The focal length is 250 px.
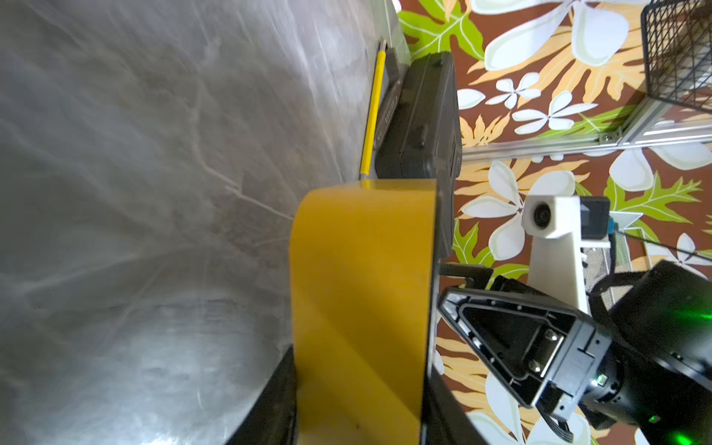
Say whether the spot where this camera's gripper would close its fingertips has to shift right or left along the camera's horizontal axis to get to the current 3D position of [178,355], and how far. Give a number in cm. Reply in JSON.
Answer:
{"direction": "left", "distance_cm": 7.6}

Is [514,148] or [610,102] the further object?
[514,148]

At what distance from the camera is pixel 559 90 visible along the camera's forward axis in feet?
1.604

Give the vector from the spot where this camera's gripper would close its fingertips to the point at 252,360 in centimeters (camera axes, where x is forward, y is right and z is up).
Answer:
(4.5, -5.8, -2.3)

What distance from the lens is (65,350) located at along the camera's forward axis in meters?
0.078

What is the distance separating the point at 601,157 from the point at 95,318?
88.1 centimetres

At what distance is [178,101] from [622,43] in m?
0.601

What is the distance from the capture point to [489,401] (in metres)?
0.590

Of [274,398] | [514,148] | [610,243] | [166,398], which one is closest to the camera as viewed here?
[274,398]

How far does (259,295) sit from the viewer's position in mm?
144

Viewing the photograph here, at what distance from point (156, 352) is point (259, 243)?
63mm

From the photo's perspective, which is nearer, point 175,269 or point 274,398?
point 274,398

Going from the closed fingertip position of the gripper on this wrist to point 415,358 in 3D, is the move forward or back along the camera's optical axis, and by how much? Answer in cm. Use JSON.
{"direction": "back", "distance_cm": 3.2}

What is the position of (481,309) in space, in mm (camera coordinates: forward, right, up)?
(174, 89, -58)

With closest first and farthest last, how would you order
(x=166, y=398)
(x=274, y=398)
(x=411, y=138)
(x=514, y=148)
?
1. (x=274, y=398)
2. (x=166, y=398)
3. (x=411, y=138)
4. (x=514, y=148)

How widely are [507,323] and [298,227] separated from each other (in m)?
0.169

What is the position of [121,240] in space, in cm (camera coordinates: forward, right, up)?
(9.0, -8.4, -0.7)

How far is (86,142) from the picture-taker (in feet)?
0.268

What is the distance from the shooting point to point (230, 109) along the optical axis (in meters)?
0.127

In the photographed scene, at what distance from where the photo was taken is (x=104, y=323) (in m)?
0.086

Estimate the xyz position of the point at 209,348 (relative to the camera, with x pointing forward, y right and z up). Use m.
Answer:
(0.119, -0.069, -0.057)

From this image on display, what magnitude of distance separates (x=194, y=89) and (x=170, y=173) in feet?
0.123

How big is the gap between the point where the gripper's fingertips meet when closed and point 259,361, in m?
0.079

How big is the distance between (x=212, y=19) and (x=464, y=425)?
17.5cm

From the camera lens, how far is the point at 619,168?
58.4 cm

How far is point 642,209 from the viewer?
0.548m

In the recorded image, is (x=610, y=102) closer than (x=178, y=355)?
No
